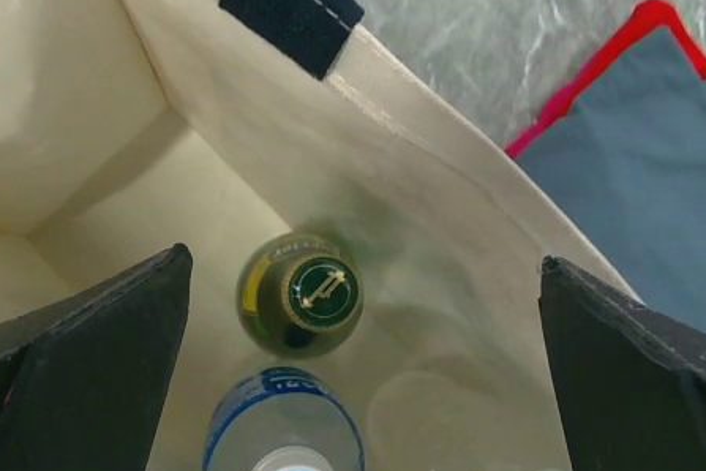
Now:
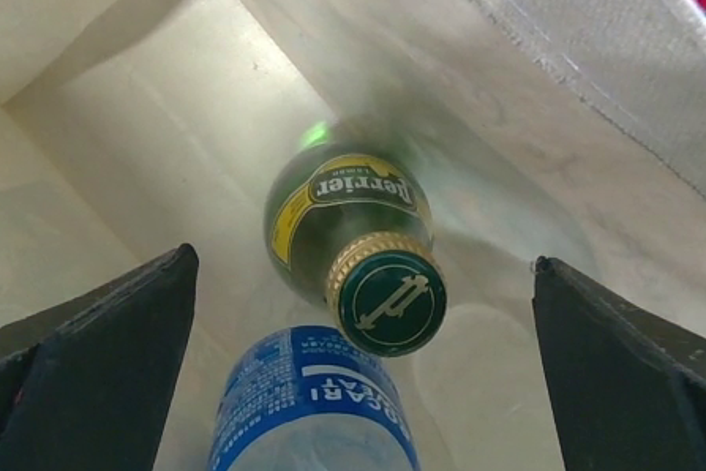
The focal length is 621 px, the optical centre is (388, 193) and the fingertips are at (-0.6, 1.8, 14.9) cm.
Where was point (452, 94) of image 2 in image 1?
[351, 164]
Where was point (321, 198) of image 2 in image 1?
[276, 257]
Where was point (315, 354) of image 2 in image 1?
[279, 373]
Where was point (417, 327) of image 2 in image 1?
[339, 306]
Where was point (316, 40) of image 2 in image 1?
[268, 161]
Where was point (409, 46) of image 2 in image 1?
[320, 136]
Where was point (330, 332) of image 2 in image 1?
[289, 368]
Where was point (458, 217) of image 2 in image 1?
[385, 288]
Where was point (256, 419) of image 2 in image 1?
[235, 409]
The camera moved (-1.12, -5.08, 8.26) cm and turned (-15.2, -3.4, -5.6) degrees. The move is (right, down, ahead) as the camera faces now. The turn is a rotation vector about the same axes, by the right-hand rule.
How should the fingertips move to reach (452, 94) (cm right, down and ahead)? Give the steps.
Match in image 1: (351, 164)
Lens distortion: small
Without the rotation = (351, 164) rotated by (15.2, 3.4, 5.6) degrees = (399, -9)
Shift in y = -9 - 94 = -103 px
Pixels from centre = -9 - 193 = -202 px
Depth = (focal length * move down - pixels from centre * move ahead) / shift = (621 * (-5.08) - (-202) * 8.26) / (-103) = (-3154.68 - (-1668.52)) / (-103) = -1486.16 / (-103) = 14.4 cm
Right of the camera = (x - centre x) * depth / focal length = (452 - 388) * 14.4 / 621 = 1.5 cm
Down from the camera = (y - centre y) * depth / focal length = (94 - 193) * 14.4 / 621 = -2.3 cm
Offset = (right, down, depth) - fingertips = (1.5, -2.3, 14.4) - (-0.6, 1.8, 14.9) = (2.1, -4.1, -0.5) cm
If I closed now, would that point be between the fingertips? no
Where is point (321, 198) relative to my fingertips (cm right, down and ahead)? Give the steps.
Match in image 1: (276, 257)
Lens distortion: small
Without the rotation = (276, 257) rotated by (15.2, 3.4, 5.6) degrees = (315, 82)
Shift in y = 82 - 198 = -116 px
Pixels from centre = 82 - 193 = -111 px
Depth = (focal length * move down - pixels from centre * move ahead) / shift = (621 * (-5.08) - (-111) * 8.26) / (-116) = (-3154.68 - (-916.86)) / (-116) = -2237.82 / (-116) = 19.3 cm
Right of the camera = (x - centre x) * depth / focal length = (321 - 388) * 19.3 / 621 = -2.1 cm
Down from the camera = (y - centre y) * depth / focal length = (198 - 193) * 19.3 / 621 = 0.2 cm
Offset = (right, down, depth) - fingertips = (-2.1, 0.2, 19.3) - (-0.6, 1.8, 14.9) = (-1.5, -1.6, 4.4) cm
If I closed now, would that point be between the fingertips? no
